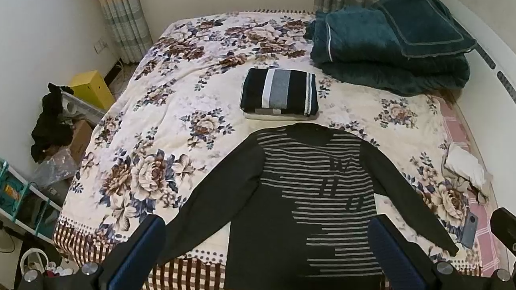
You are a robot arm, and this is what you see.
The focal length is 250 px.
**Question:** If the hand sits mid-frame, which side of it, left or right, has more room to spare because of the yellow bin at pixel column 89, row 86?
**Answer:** Right.

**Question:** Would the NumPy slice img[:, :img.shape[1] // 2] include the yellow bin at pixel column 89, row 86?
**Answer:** Yes.

